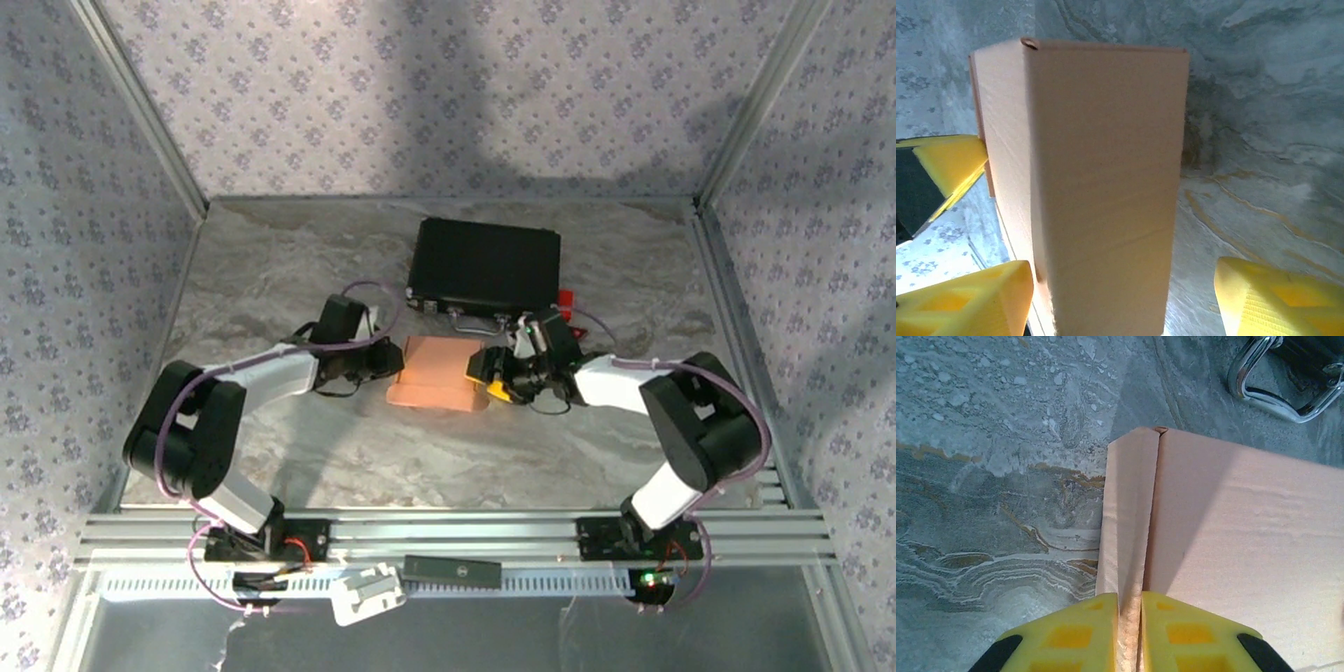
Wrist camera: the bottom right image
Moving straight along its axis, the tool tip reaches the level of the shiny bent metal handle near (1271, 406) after 13 cm.
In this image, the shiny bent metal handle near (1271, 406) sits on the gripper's right.
